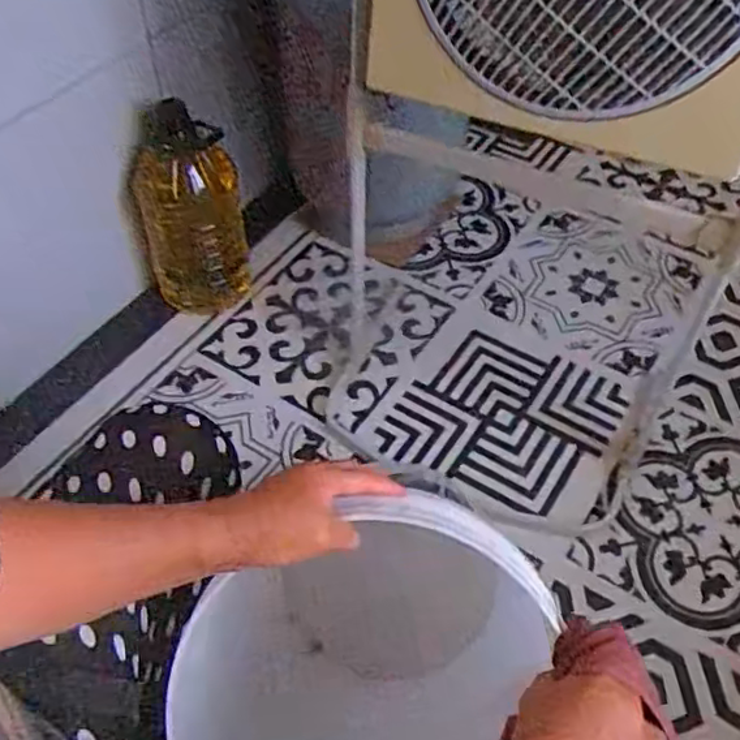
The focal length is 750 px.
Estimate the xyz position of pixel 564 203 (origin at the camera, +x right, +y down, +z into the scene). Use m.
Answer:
(0.386, -0.329, 1.494)

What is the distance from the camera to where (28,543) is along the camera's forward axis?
0.427m

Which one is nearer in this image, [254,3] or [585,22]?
[585,22]

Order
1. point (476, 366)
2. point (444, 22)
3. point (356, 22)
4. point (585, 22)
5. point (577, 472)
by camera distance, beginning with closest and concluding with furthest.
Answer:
1. point (585, 22)
2. point (444, 22)
3. point (356, 22)
4. point (577, 472)
5. point (476, 366)

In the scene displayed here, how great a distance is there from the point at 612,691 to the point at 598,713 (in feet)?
0.065

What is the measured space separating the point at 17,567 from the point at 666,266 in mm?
1249

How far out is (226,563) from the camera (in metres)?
0.493

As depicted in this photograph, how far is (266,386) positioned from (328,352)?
0.392 ft

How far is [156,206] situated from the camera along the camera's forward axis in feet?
3.868

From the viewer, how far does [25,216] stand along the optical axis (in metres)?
1.259

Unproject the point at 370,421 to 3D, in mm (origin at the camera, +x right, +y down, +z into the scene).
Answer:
(1, 78, 1151)

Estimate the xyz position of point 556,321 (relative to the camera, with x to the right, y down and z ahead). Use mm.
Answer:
(319, -83, 1288)

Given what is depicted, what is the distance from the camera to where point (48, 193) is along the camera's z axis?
1.222 meters

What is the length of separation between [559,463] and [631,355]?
0.264 metres

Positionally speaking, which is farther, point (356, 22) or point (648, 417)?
point (648, 417)

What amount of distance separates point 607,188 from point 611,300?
0.303 metres

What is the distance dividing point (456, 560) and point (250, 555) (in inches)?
18.55

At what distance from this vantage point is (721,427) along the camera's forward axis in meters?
1.155

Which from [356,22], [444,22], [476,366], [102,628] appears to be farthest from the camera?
[476,366]

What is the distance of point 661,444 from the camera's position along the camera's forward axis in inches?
44.39

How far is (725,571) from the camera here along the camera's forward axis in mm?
1003

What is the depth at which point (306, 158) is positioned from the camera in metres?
1.226

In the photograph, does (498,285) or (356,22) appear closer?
(356,22)
